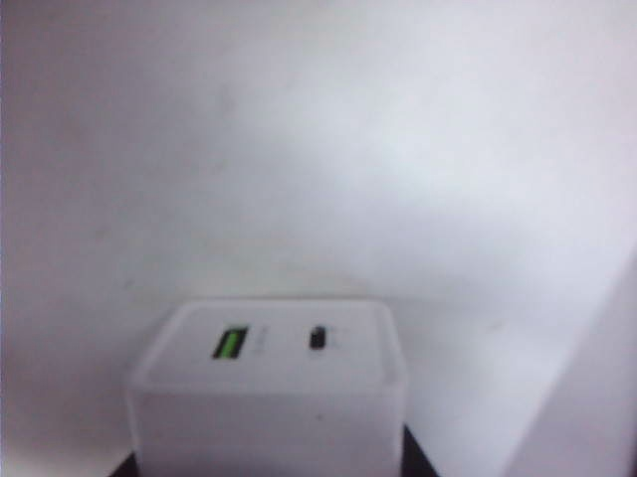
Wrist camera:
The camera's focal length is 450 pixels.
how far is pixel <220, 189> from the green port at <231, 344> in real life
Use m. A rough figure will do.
around 0.03 m
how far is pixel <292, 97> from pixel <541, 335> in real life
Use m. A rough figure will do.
around 0.08 m
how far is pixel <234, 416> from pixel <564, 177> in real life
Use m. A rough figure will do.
around 0.08 m
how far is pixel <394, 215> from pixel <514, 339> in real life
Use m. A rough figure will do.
around 0.04 m
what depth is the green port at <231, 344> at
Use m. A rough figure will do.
around 0.10 m
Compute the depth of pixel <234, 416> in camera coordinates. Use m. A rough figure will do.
around 0.09 m
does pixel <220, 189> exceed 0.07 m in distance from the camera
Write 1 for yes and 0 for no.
1
